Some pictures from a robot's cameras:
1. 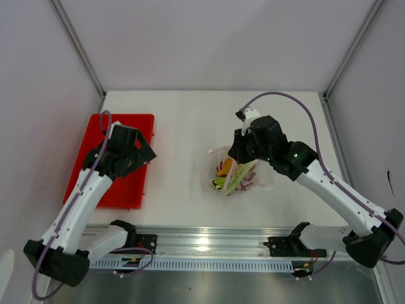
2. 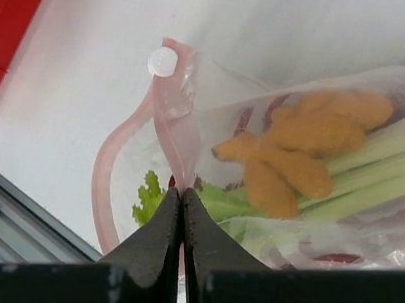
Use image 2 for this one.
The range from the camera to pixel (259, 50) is 39.8 cm.
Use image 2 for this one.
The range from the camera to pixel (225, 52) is 40.6 cm.
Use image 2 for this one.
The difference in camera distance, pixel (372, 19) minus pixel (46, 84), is -8.6 cm.
